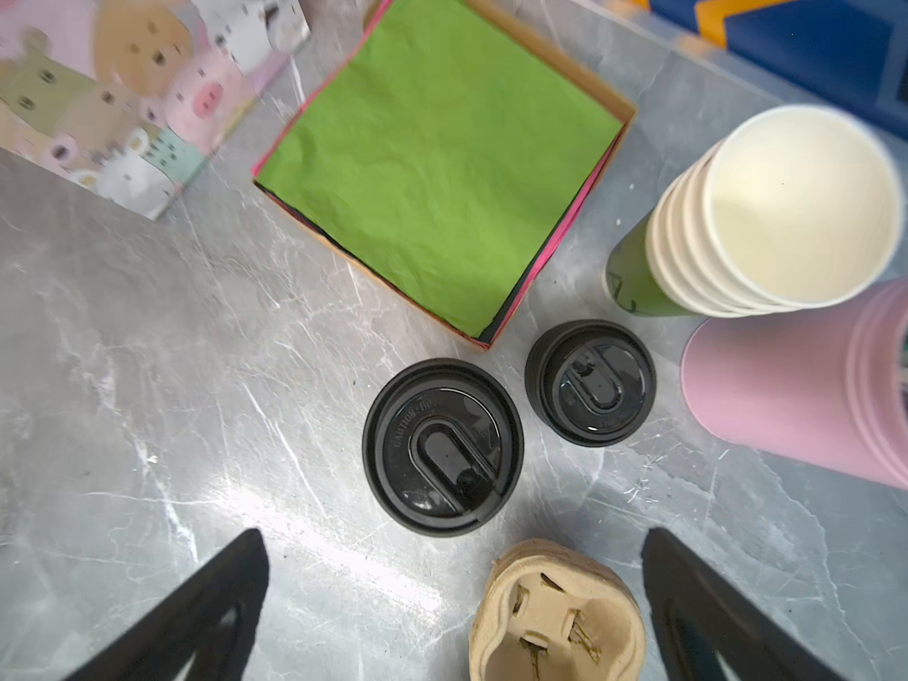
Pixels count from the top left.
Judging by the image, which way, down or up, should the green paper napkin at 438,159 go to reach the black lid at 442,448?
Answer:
Down.
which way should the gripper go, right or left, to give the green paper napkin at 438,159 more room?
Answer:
Right.
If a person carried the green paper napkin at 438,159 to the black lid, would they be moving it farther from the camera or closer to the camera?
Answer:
Closer.
